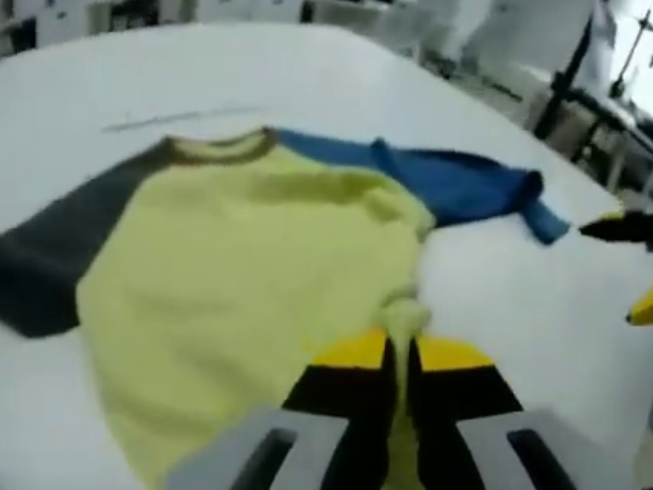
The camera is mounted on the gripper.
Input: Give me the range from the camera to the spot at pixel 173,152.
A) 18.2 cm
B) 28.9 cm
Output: B
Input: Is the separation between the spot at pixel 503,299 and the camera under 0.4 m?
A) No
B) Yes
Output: B
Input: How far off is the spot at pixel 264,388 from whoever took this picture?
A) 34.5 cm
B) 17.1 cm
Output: B
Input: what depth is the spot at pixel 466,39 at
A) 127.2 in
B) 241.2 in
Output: A
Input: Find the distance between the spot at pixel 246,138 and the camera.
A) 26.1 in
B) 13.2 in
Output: B
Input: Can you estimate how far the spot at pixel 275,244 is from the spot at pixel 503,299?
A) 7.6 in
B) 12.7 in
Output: A
